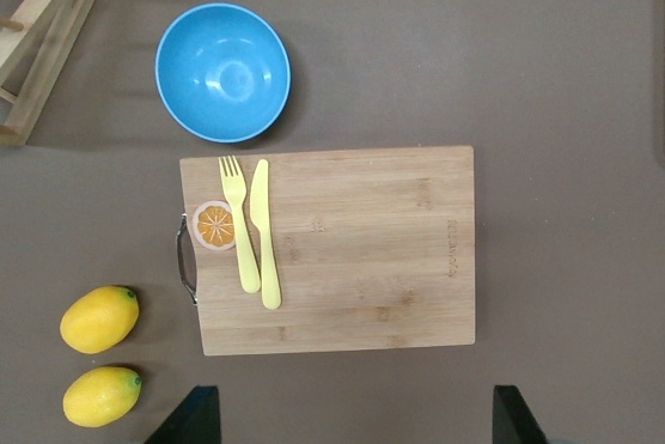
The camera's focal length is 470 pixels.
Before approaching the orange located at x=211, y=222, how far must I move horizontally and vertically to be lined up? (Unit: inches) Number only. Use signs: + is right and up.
[-7.4, +1.1]
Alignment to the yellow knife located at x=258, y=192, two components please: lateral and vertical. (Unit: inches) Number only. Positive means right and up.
[-5.2, +2.5]
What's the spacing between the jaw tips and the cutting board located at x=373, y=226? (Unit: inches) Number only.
14.5
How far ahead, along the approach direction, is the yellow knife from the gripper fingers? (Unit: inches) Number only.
14.2
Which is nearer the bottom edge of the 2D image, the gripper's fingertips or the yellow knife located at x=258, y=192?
the gripper's fingertips
